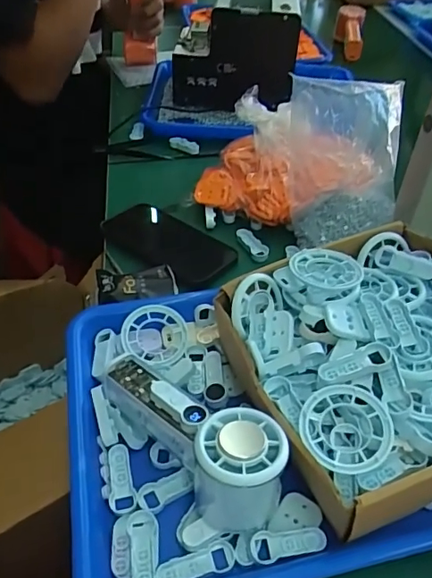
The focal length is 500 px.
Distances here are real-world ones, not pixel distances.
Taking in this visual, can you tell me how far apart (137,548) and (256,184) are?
14.92 inches

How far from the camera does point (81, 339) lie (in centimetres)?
43.8

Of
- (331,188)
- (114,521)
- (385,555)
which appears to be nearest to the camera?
(385,555)

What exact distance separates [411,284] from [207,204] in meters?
0.253

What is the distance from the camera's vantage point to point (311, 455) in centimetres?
30.6

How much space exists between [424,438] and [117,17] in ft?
2.874

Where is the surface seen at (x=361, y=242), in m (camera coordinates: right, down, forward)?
(0.125, -0.040, 0.428)

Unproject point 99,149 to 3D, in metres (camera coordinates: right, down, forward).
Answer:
(-0.156, -0.187, 0.682)

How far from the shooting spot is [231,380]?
1.397 ft

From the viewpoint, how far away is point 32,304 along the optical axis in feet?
2.656

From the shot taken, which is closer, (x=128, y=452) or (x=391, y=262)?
(x=128, y=452)

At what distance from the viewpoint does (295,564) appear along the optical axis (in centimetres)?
30.5

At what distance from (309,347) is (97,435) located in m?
0.172

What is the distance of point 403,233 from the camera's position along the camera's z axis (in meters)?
0.433

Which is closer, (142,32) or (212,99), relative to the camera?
(212,99)

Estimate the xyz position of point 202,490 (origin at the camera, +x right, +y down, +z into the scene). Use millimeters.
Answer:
(-10, 141, 352)

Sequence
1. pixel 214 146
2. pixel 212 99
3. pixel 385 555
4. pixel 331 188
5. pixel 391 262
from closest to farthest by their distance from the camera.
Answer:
pixel 385 555 < pixel 391 262 < pixel 331 188 < pixel 214 146 < pixel 212 99

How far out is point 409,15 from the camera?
1.049 m

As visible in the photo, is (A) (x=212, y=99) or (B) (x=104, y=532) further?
(A) (x=212, y=99)

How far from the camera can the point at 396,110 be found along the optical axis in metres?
0.480

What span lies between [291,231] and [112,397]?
28.1cm

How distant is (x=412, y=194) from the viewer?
0.467 metres

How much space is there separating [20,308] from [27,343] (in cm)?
8.4
